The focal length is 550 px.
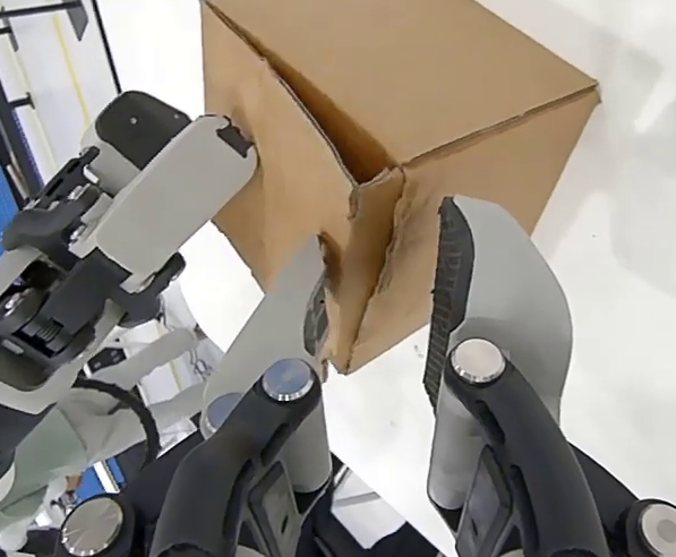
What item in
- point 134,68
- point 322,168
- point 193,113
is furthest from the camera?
point 134,68

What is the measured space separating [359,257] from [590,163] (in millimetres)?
82

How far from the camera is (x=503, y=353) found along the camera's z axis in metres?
0.088

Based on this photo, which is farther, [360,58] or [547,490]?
[360,58]

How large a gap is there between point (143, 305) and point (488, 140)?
0.126 m

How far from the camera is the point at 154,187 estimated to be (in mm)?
150

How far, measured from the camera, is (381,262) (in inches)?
5.47

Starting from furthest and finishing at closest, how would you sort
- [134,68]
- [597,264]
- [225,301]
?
1. [225,301]
2. [134,68]
3. [597,264]

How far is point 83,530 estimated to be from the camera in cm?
7.8

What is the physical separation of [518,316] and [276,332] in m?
0.044

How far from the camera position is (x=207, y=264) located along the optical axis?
1.637 feet

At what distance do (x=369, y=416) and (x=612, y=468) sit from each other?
18.8 centimetres

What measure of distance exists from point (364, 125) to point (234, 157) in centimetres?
4.6

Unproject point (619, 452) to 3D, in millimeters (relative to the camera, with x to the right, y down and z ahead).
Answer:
(104, 68, 199)

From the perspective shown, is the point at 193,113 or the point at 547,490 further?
the point at 193,113

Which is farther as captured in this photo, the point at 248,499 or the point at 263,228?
the point at 263,228

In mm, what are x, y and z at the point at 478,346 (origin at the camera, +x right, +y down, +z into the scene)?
(20, 11, 82)

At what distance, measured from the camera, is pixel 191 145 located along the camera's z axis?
148 mm

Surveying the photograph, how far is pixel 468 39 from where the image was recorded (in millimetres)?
150

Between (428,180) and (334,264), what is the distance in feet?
0.102

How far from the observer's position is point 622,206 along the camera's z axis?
156 millimetres

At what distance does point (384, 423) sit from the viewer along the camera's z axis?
0.360m

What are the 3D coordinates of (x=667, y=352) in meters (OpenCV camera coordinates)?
(0.103, 0.025, 0.164)
